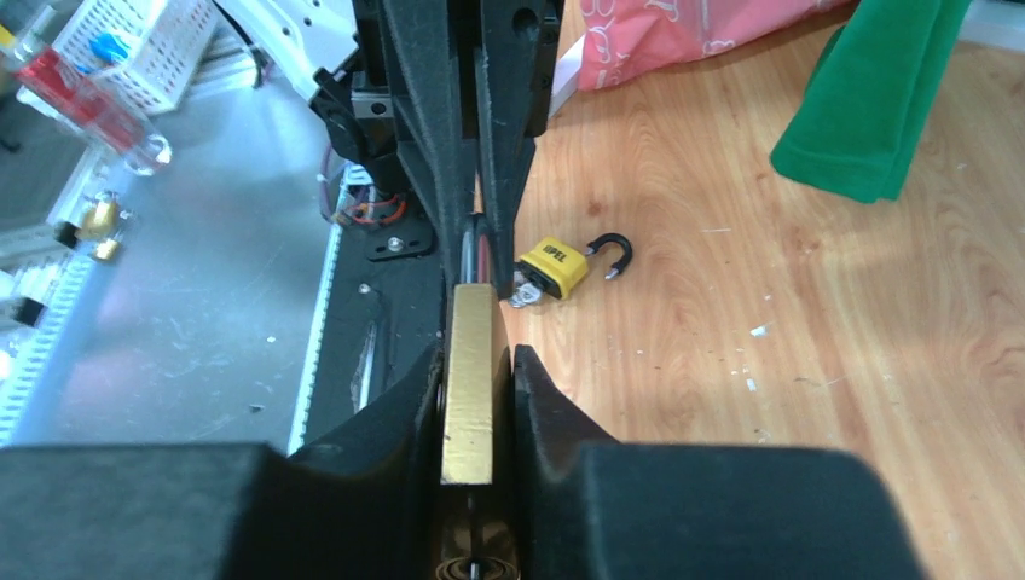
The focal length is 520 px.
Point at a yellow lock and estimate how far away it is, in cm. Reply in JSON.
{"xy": [552, 265], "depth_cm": 41.6}
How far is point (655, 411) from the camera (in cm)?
36.6
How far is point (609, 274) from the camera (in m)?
0.422
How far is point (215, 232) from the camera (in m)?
0.593
